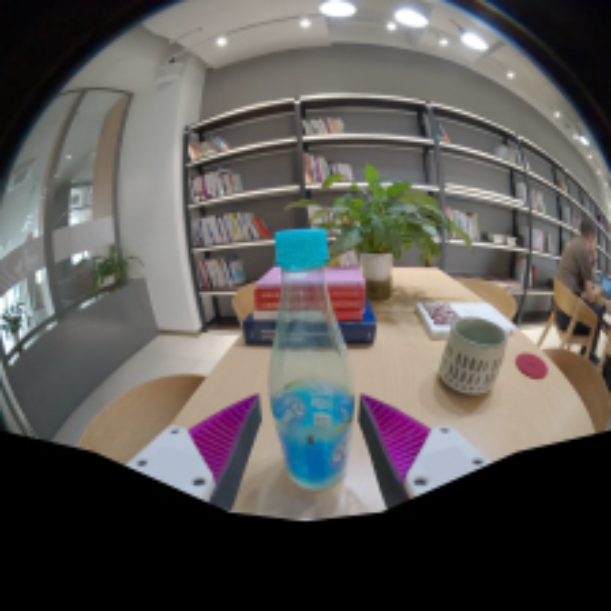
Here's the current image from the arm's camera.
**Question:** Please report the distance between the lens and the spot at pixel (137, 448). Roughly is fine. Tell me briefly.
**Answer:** Around 1 foot.

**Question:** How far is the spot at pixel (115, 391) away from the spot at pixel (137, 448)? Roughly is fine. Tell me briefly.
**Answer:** 5 feet

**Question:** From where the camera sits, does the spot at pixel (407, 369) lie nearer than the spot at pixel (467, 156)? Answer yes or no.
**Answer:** Yes.

